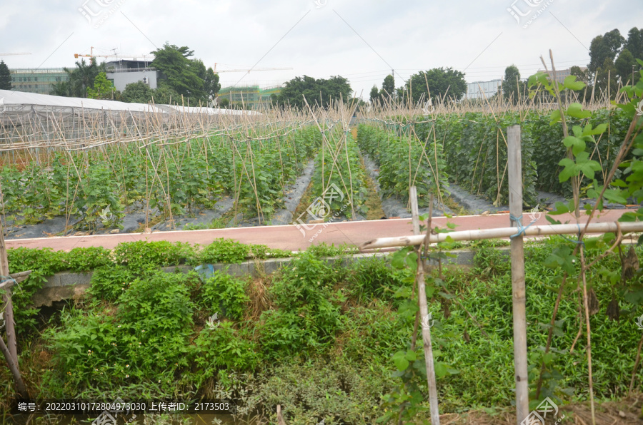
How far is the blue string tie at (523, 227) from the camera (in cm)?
233.2
